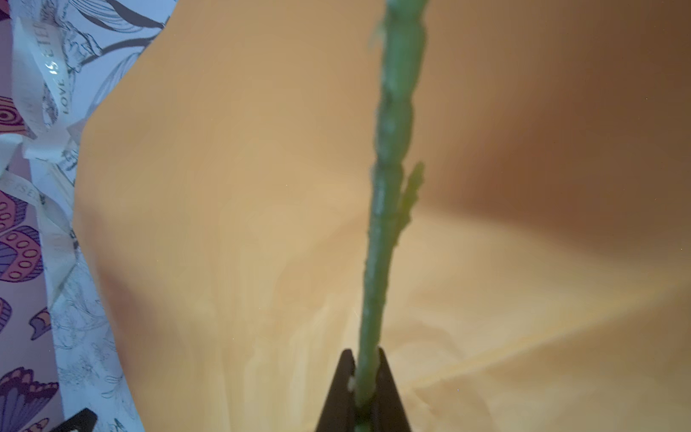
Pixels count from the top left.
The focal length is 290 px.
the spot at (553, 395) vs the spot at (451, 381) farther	the spot at (451, 381)
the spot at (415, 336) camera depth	0.151 m
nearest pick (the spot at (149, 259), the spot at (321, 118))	the spot at (321, 118)
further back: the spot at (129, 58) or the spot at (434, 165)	the spot at (129, 58)
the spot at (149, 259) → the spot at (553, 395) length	0.314 m
